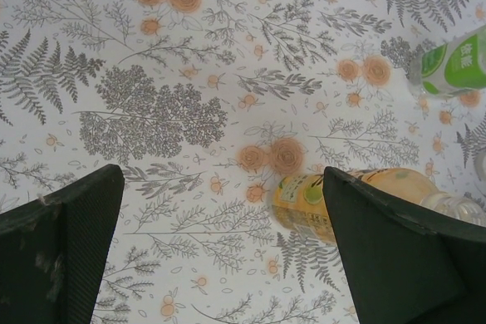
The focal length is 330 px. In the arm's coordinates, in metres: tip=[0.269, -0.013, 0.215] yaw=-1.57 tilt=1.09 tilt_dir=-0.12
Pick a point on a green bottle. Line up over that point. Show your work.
Green bottle: at (454, 64)
Going straight down, the gripper lands at: (180, 188)
Error right in the image ≈ 0.296 m
Error up in the image ≈ 0.138 m
Image right, in the arm's axes = (cos(yaw), sin(yaw)) = (cos(-1.57), sin(-1.57)) = (0.001, -1.000)
Image up, in the arm's axes = (-sin(yaw), cos(yaw)) = (1.000, 0.001)
Move = error right · image right + error up · image up = 0.296 · (0.001, -1.000) + 0.138 · (1.000, 0.001) = (0.138, -0.296) m
Goal = tip + move = (0.269, -0.013) + (0.138, -0.296) = (0.407, -0.309) m
Length of the move = √(0.138² + (-0.296)²) = 0.327 m
Lined up before moving (within 0.02 m)? 0.327 ≥ 0.02, so no
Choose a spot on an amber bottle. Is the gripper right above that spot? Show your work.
Amber bottle: at (305, 201)
Going straight down, the gripper lands at: (180, 188)
Error right in the image ≈ 0.099 m
Error up in the image ≈ -0.013 m
Image right, in the arm's axes = (cos(yaw), sin(yaw)) = (cos(-1.57), sin(-1.57)) = (0.001, -1.000)
Image up, in the arm's axes = (-sin(yaw), cos(yaw)) = (1.000, 0.001)
Move = error right · image right + error up · image up = 0.099 · (0.001, -1.000) + (-0.013) · (1.000, 0.001) = (-0.013, -0.099) m
Goal = tip + move = (0.269, -0.013) + (-0.013, -0.099) = (0.256, -0.112) m
Length of the move = √((-0.013)² + (-0.099)²) = 0.100 m
Lined up (within 0.02 m)? 0.100 ≥ 0.02, so no
